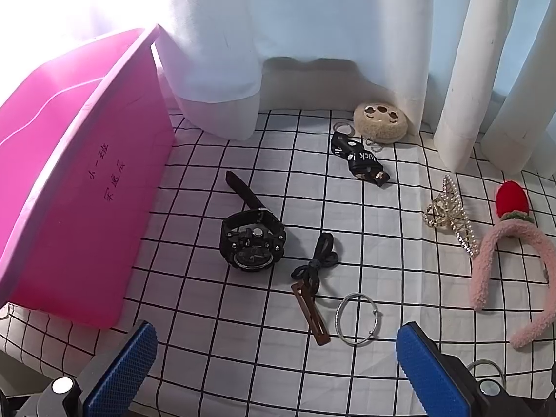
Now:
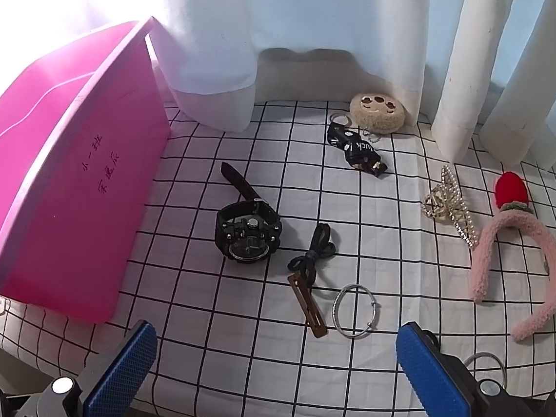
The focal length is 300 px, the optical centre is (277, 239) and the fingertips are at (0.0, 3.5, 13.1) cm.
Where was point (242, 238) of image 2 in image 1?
[247, 247]
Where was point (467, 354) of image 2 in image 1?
[466, 362]
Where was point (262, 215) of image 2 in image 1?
[266, 224]
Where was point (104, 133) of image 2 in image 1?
[110, 141]
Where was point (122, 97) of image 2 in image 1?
[129, 105]
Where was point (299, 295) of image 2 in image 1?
[302, 303]
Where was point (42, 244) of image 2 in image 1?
[50, 251]
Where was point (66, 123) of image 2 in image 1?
[76, 132]
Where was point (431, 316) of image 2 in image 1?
[431, 323]
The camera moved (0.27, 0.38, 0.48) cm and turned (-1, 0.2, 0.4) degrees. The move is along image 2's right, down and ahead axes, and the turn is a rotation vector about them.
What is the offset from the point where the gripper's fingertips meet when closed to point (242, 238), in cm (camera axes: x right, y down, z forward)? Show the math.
Same point in image 1: (247, 247)
Lens distortion: small
With the camera's turn undone = (247, 247) rotated by (1, -0.2, -0.4) degrees = (246, 242)
Disparity in x = 246 - 242 = 4 px, too small to triangulate
Estimated depth ~ 27.1 cm
Right of the camera = (x - centre x) * depth / focal length = (242 - 277) * 27.1 / 300 = -3.2 cm
Down from the camera = (y - centre y) * depth / focal length = (238 - 239) * 27.1 / 300 = -0.1 cm
Offset = (right, down, depth) - fingertips = (-3.2, -0.1, 27.1) - (0.0, 3.5, 13.1) = (-3.2, -3.6, 14.0) cm
Between the fingers? no
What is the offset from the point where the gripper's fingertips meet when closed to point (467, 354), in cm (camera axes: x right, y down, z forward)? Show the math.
Same point in image 1: (466, 362)
Lens distortion: too large to triangulate
Estimated depth ~ 25.0 cm
Right of the camera ~ 19.8 cm
Down from the camera ~ 12.1 cm
Offset = (right, down, depth) - fingertips = (19.8, 12.1, 25.0) - (0.0, 3.5, 13.1) = (19.8, 8.6, 11.9) cm
Between the fingers? no
